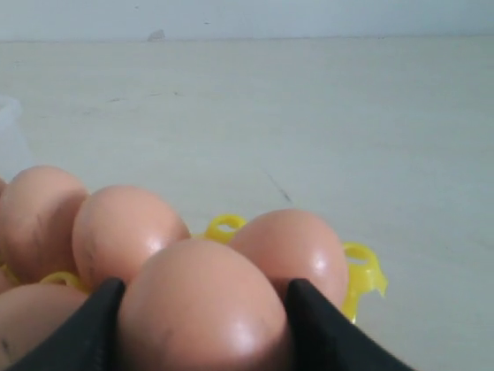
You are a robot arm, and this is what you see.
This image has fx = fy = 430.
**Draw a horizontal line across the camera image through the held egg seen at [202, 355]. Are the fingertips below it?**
No.

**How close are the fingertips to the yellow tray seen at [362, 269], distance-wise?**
61 millimetres.

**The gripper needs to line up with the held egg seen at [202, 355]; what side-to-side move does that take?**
1 millimetre left.

